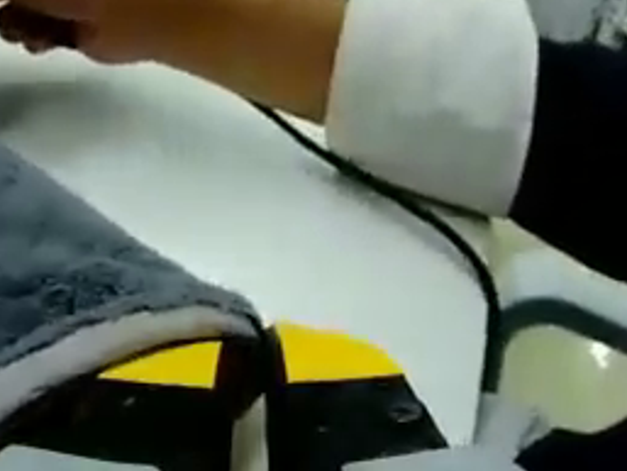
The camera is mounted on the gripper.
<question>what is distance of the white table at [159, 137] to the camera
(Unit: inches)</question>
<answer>~9 in</answer>
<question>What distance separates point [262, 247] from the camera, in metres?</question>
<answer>~0.18 m</answer>
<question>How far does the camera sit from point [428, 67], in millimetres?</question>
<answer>~190 mm</answer>
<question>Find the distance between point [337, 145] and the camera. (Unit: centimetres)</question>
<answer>~21 cm</answer>
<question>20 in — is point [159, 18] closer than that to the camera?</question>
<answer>yes</answer>
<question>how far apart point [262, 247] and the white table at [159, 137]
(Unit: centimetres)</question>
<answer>~8 cm</answer>
